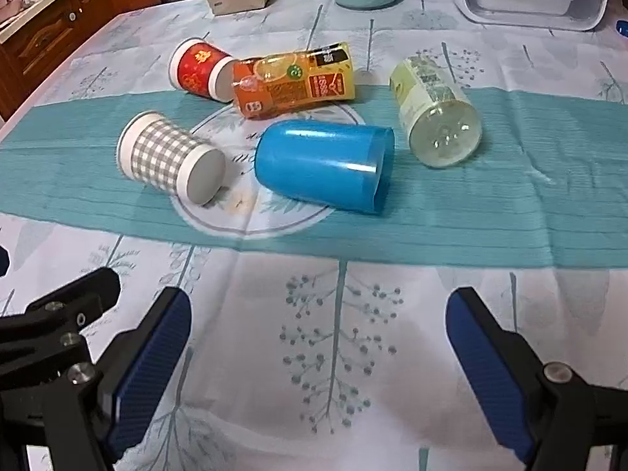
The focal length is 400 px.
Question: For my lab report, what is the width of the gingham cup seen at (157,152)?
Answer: ~0.055 meters

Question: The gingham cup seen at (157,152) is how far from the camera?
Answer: ~0.321 meters

